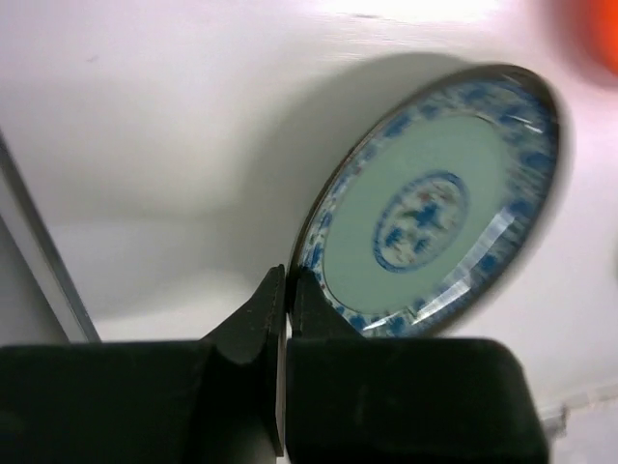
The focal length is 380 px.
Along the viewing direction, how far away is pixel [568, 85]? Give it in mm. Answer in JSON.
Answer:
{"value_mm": 175}
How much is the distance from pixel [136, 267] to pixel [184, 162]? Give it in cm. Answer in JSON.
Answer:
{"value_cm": 5.8}
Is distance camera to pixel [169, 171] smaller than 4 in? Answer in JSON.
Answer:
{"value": false}
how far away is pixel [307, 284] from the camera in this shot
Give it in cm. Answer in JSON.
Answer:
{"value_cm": 12.5}
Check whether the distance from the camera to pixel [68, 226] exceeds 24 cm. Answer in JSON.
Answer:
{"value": false}
